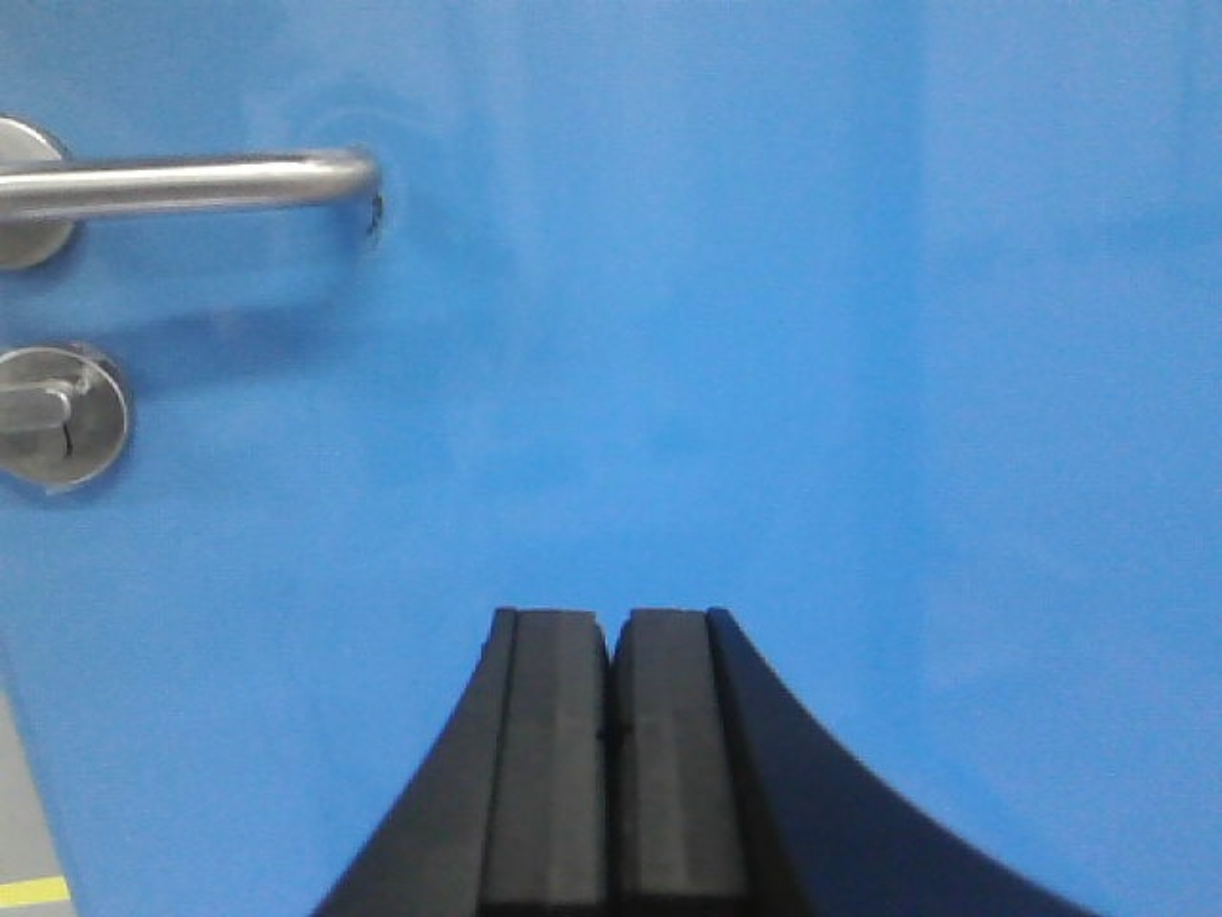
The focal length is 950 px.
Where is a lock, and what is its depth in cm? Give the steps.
Location: (65, 402)
Endpoints: (64, 344), (64, 488)
Size in the image = 488 - 344 = 144 px
Real size ≈ 5.7 cm
Distance from the camera = focal length * real size / size in the image = 950 * 5.7 / 144 = 37.6 cm
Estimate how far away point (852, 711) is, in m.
0.472
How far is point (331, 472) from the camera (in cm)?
40.0
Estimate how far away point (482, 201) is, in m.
0.380
